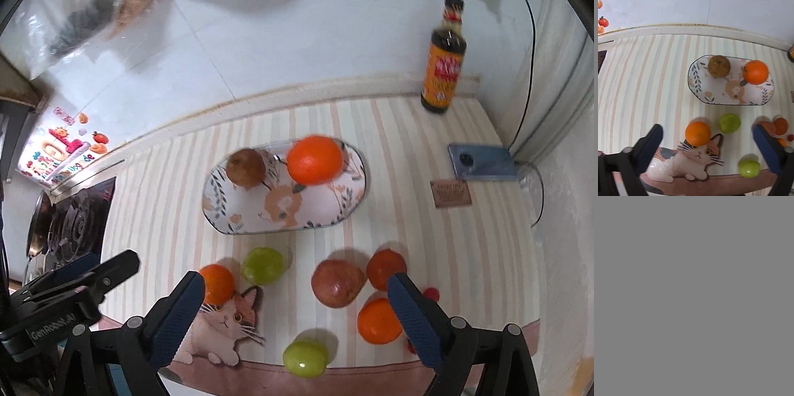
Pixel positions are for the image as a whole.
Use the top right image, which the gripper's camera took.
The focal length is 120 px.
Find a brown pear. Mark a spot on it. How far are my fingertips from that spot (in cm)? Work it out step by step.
Where the fingertips would meet: pixel (707, 122), depth ≈ 13.1 cm
Brown pear: pixel (718, 66), depth ≈ 31.2 cm
Ahead = object depth − fingertip depth = 31.2 − 13.1 = 18.1 cm
Right of the fingertips ≈ 3.0 cm
Down from the fingertips ≈ -10.0 cm
Straight-line distance = √(ahead² + right² + down²) = √(18.1² + 3.0² + (-10.0)²) = 20.9 cm
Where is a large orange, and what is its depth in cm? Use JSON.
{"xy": [755, 72], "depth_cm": 30.8}
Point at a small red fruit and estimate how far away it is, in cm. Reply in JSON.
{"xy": [791, 137], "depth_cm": 31.0}
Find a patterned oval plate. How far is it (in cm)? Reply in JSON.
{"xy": [745, 99], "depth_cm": 34.4}
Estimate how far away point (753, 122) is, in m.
0.33
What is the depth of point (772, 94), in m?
0.34
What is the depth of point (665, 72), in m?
0.36
